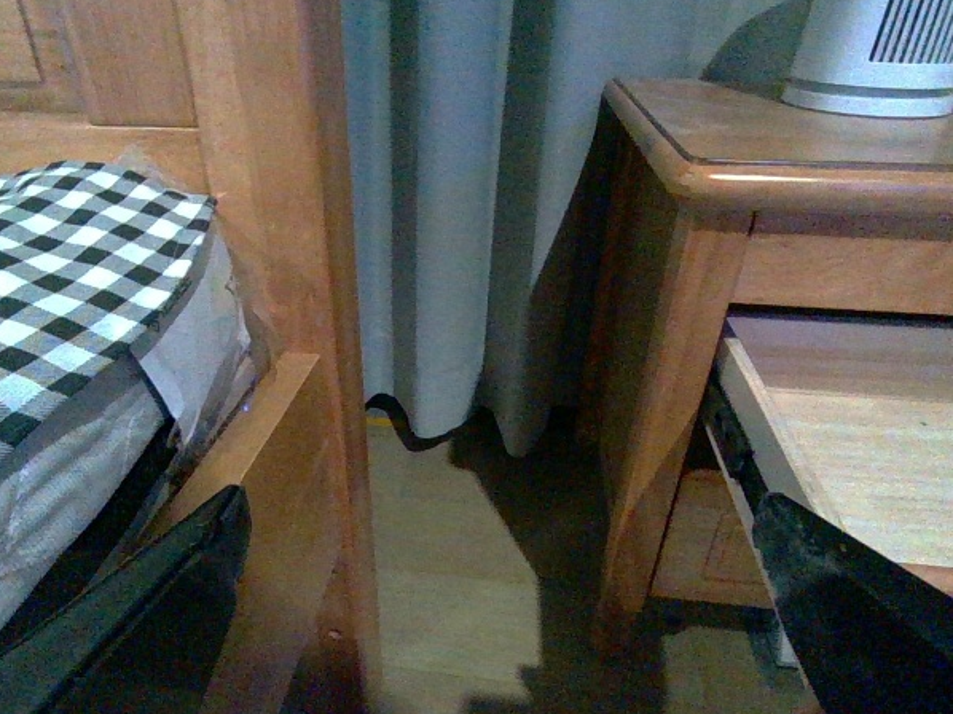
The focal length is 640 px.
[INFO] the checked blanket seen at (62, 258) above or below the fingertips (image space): above
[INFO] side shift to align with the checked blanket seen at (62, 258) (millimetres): 156 to the left
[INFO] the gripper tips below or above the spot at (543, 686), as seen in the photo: above
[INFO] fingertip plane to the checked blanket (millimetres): 159
